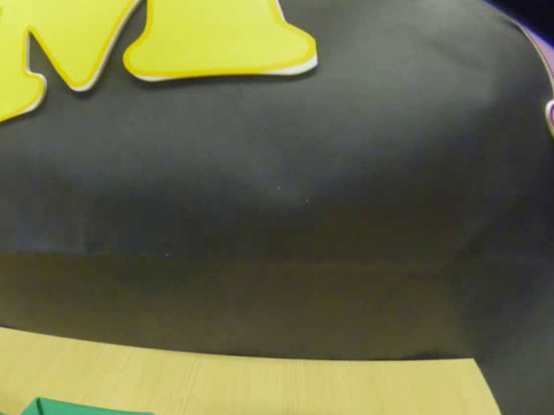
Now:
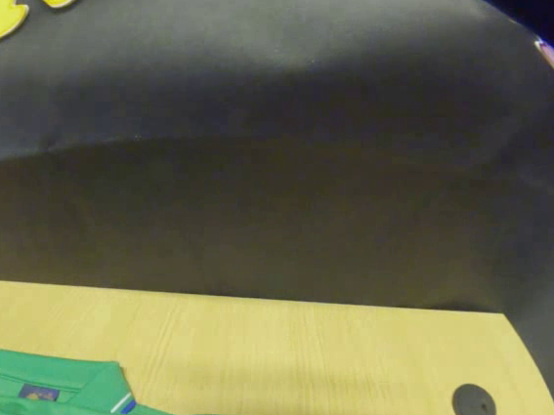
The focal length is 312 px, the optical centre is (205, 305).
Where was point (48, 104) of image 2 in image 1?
[85, 208]
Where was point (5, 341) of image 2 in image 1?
[53, 390]
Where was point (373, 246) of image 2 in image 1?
[350, 321]
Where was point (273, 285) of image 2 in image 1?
[271, 347]
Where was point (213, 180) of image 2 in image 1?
[225, 279]
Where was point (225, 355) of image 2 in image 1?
[233, 405]
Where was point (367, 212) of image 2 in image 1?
[345, 299]
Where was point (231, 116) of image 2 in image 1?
[239, 235]
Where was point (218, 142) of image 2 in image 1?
[229, 253]
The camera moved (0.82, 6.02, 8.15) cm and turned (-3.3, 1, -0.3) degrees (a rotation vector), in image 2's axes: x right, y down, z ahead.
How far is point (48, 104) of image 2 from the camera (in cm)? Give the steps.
Match in image 1: (85, 208)
Lens distortion: too large to triangulate
Depth by eye ≈ 17.0 cm
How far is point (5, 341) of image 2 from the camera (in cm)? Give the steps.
Match in image 1: (53, 390)
Lens distortion: too large to triangulate
Depth by eye ≈ 27.0 cm
